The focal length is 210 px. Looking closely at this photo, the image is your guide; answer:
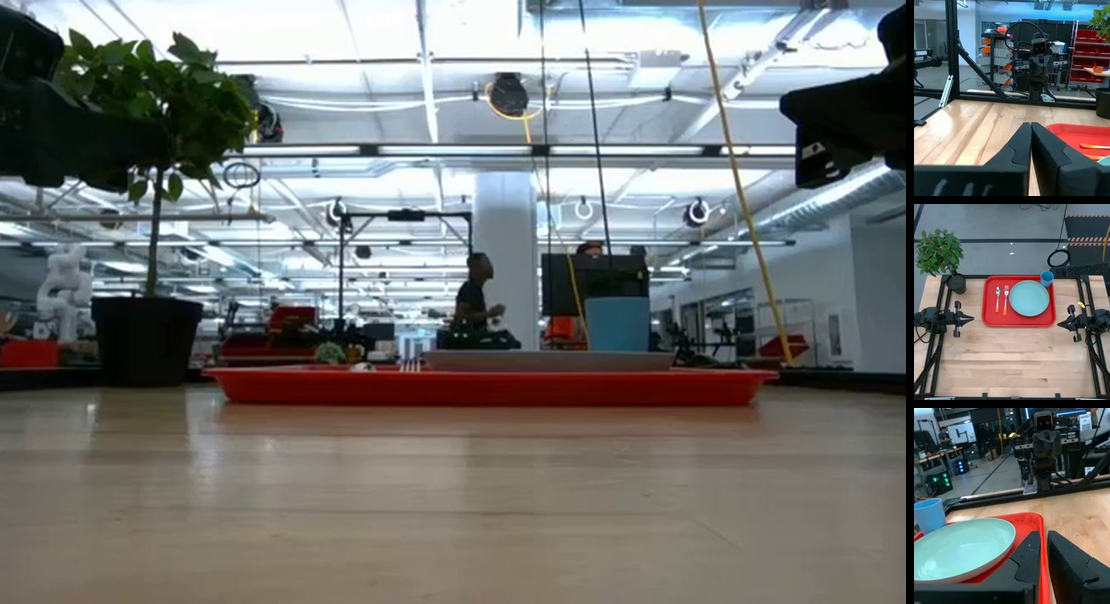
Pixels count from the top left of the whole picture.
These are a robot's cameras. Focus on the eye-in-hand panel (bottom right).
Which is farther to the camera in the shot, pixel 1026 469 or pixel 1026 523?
pixel 1026 469

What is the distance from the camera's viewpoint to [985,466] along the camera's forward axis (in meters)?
5.712

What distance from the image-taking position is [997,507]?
729mm

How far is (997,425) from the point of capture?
18.237ft

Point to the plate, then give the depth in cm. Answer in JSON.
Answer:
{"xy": [959, 548], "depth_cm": 50.2}

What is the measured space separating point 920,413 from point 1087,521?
628.1 centimetres

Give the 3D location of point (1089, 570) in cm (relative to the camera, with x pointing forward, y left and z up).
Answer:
(6.4, -2.4, -2.0)

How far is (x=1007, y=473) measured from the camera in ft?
15.662

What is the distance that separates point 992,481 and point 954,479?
4.738 ft

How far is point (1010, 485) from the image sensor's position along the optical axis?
3764mm

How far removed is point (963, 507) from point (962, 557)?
1.151 feet

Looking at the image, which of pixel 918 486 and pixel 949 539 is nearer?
pixel 949 539

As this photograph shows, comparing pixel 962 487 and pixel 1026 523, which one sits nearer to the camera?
pixel 1026 523

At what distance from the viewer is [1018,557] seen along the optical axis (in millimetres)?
75

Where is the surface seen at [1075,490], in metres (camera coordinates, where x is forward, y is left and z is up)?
(0.713, -0.221, 0.055)

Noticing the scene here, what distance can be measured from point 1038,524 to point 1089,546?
147 mm

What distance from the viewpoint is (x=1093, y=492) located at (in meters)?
0.680

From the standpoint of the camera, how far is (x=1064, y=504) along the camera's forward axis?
0.640 m
